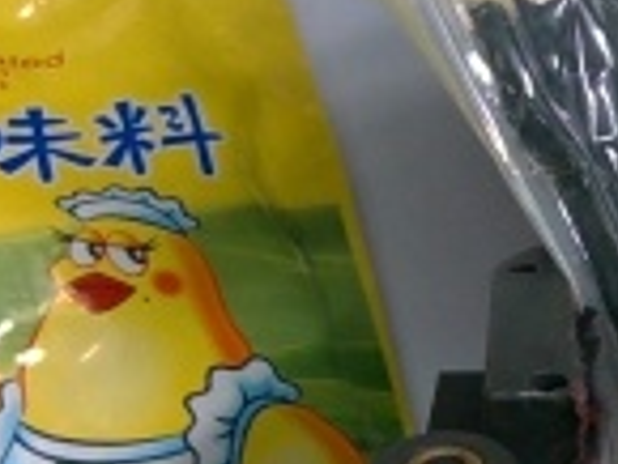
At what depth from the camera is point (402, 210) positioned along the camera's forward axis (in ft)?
0.597

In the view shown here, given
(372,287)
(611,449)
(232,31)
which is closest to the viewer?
(611,449)

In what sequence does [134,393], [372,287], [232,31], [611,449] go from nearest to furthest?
[611,449]
[134,393]
[372,287]
[232,31]

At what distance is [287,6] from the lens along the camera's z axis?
195mm

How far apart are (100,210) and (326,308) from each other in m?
0.036

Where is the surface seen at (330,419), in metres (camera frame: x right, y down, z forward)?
(0.003, 0.028, 0.138)

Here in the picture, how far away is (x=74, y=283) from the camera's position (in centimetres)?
13.8

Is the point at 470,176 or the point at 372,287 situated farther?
the point at 470,176

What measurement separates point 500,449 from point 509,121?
39 millimetres

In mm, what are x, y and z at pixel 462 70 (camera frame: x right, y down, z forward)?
(16, -17, 97)

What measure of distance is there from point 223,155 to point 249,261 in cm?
2.2

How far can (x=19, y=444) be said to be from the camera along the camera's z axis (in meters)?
0.122

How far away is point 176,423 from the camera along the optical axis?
129 millimetres

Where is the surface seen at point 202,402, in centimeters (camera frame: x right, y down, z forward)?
(-1.4, 2.3, 13.2)

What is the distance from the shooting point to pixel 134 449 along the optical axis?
125mm

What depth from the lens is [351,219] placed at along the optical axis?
0.170 metres

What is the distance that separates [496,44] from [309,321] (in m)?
0.064

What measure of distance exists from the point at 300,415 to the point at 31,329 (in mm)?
37

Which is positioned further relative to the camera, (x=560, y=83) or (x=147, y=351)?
(x=147, y=351)

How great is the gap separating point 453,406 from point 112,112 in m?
0.095

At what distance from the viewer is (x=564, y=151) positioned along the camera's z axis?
0.098 m

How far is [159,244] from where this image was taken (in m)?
0.147

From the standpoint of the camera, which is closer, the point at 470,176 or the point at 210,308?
the point at 210,308
